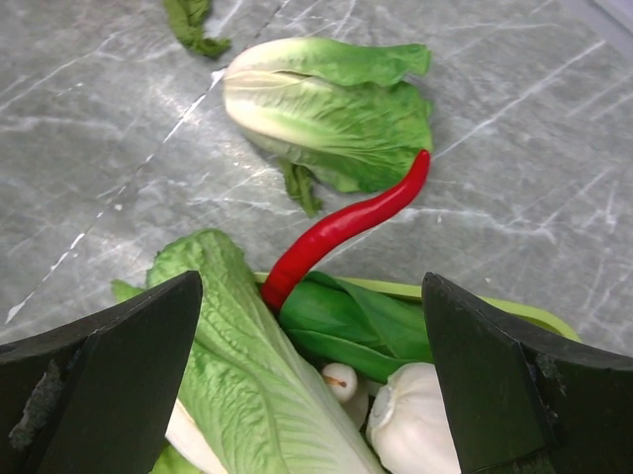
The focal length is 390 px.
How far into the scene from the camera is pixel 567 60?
1.297ft

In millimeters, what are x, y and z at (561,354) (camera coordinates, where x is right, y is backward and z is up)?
(45, -73, -23)

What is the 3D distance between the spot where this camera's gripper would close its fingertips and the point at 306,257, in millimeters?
113

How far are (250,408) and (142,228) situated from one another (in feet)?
0.75

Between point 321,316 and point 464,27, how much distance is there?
32.9cm

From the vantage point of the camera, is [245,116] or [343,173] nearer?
[245,116]

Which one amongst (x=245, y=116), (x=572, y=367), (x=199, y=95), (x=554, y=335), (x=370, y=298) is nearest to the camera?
(x=572, y=367)

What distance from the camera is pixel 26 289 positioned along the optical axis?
0.37 metres

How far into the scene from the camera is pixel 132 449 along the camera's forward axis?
99 millimetres

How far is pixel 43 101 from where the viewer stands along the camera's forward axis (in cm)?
37.8

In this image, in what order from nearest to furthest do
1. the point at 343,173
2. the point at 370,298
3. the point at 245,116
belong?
the point at 370,298 → the point at 245,116 → the point at 343,173

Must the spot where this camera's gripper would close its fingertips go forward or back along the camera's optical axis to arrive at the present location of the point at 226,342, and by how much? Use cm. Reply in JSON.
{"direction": "forward", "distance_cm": 8.1}

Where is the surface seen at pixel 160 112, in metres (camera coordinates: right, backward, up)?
(-0.161, -0.381, 0.121)

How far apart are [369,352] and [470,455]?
0.17 meters

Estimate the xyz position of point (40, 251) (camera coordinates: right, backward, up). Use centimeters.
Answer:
(-27.4, -37.2, -1.6)

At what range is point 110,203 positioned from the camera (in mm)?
376

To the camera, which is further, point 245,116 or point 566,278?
point 566,278

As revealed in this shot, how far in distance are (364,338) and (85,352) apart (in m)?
0.22

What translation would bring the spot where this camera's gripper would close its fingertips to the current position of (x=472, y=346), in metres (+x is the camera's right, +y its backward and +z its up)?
(0.043, 0.051, -0.010)

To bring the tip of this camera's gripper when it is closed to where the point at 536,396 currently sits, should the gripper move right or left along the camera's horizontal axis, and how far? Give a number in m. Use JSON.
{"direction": "right", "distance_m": 0.043}

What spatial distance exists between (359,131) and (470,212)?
15.2 centimetres

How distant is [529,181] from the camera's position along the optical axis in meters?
0.39

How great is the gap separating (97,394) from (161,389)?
1.33 inches

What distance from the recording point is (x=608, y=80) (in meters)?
0.40

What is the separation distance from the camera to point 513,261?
0.39m

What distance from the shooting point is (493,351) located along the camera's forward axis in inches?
3.40

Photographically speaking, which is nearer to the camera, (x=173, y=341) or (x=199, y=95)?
(x=173, y=341)
